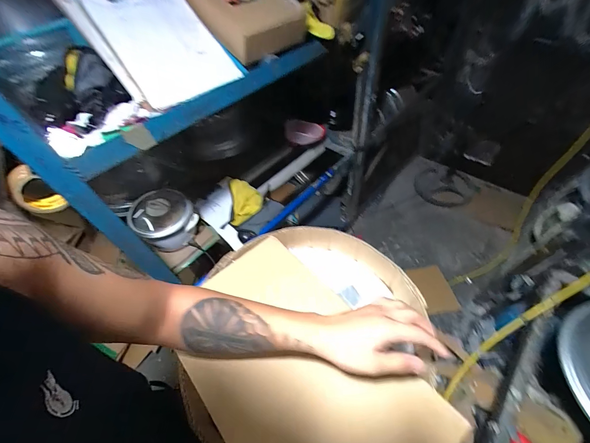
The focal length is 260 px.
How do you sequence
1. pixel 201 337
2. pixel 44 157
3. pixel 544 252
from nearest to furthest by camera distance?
pixel 201 337
pixel 44 157
pixel 544 252

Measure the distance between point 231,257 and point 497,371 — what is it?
119.1cm

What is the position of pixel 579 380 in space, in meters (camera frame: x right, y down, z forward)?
(0.778, 0.434, 0.717)

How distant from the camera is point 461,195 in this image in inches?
81.07

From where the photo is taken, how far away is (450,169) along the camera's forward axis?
2.17 m

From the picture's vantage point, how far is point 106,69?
0.57 meters

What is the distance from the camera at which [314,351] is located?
0.33m

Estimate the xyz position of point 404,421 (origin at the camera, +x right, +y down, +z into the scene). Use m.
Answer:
(0.148, 0.271, 0.354)

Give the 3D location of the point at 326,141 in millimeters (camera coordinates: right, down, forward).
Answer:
(166, -421, 1380)

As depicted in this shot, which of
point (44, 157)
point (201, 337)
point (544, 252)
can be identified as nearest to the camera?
point (201, 337)

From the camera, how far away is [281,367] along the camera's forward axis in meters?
0.41

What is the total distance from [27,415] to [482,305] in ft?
5.88

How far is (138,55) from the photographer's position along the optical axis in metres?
0.72

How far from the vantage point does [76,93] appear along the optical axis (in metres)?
0.55

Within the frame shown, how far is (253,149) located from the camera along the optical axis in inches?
58.80

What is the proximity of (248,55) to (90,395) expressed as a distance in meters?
0.82

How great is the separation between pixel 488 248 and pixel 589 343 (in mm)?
1150

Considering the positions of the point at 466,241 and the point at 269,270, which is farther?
the point at 466,241

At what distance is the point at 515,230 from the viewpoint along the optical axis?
1.55 meters

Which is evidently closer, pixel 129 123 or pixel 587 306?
pixel 129 123

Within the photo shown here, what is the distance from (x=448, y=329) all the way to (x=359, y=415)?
4.292ft

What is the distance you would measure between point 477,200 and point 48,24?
2.43 metres

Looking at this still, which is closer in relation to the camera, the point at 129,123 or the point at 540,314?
the point at 129,123
